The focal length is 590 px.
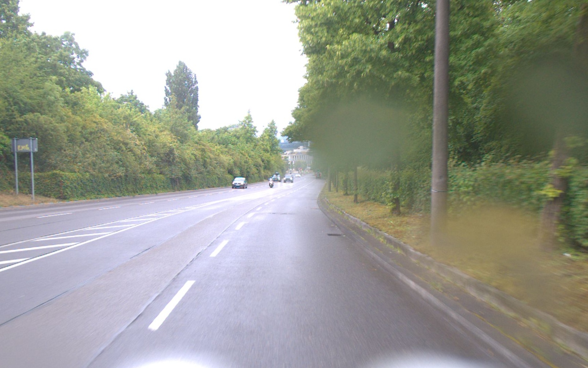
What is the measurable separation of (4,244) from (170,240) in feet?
12.1

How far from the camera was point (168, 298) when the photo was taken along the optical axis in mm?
7600

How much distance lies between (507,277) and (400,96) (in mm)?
11788

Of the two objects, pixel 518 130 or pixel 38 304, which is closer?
pixel 38 304

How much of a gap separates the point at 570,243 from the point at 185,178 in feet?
177

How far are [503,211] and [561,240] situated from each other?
243cm

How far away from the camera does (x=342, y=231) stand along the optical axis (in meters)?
18.5

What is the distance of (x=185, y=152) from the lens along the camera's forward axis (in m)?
62.3

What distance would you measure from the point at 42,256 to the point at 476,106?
16.7 metres

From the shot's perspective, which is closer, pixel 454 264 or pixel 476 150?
pixel 454 264

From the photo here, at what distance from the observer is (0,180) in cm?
2960

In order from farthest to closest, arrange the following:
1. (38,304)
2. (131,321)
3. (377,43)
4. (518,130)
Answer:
(518,130) → (377,43) → (38,304) → (131,321)

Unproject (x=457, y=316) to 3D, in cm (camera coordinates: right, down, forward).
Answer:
(180, 139, 656)

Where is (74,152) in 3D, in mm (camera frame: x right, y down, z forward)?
(-13322, -1839, 36146)

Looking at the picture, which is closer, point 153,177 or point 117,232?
point 117,232

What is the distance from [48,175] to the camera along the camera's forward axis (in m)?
32.2

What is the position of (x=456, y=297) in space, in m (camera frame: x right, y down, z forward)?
(1.96, 1.30, 7.18)

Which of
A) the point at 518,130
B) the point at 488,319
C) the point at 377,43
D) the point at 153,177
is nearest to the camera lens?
the point at 488,319

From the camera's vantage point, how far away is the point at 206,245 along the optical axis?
1402 cm

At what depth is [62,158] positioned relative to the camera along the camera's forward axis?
3432cm

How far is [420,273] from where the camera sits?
8.96 m

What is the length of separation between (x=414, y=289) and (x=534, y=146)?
1212cm

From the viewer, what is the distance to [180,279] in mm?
9283
